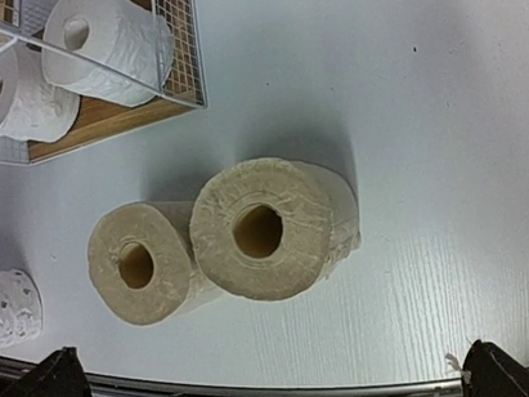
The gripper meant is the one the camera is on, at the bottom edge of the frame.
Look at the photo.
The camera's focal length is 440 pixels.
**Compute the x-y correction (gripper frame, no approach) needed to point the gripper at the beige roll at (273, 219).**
To line the gripper up with the beige roll at (273, 219) in its own frame, it should move 0.1 in to the right and 4.3 in down.

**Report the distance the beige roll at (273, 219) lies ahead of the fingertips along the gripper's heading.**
Ignoring sideways offset, the beige roll at (273, 219) is ahead of the fingertips along the tool axis by 8.9 in.

